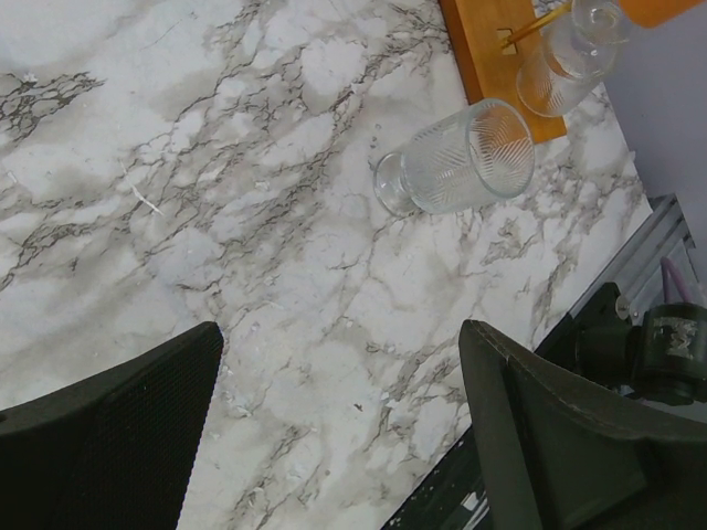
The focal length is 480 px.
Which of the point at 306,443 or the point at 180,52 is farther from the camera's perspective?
the point at 306,443

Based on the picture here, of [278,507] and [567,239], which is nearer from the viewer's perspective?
[278,507]

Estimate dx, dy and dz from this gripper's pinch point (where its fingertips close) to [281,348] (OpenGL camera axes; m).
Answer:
(-0.047, -0.039, -0.195)

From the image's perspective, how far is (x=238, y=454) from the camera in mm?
320

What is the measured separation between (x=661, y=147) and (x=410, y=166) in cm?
48.7

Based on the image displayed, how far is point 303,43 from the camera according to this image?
1.233 ft

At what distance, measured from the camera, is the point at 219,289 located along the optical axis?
0.324 meters

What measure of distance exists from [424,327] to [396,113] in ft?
0.620

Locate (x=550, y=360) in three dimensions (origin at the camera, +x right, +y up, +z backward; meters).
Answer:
(0.208, -0.101, -0.498)

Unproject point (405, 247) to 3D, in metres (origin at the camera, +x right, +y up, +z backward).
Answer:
(0.045, 0.015, -0.413)

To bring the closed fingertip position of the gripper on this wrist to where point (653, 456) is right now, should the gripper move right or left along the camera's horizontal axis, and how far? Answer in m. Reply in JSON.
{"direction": "right", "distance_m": 0.038}

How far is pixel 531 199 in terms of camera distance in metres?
0.511

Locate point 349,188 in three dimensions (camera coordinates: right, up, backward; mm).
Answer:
(-3, 62, -387)

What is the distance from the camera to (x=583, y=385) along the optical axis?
92 millimetres

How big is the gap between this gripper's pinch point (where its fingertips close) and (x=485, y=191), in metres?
0.197

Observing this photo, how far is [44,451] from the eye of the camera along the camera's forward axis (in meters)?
0.067

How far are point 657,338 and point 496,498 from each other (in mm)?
399

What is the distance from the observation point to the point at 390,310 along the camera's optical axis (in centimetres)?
39.8

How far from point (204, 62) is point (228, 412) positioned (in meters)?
0.240

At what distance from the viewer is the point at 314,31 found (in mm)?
382

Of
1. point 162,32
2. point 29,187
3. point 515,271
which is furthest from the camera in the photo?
point 515,271

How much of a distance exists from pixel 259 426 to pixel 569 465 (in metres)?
0.286

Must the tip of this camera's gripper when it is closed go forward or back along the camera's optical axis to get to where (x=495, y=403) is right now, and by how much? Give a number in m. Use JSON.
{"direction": "back", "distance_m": 0.036}

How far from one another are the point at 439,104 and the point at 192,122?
0.761 feet

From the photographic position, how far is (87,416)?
0.078 m

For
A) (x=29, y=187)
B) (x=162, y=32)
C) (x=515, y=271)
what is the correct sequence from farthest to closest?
(x=515, y=271)
(x=162, y=32)
(x=29, y=187)

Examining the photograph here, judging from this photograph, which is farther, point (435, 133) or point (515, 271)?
point (515, 271)
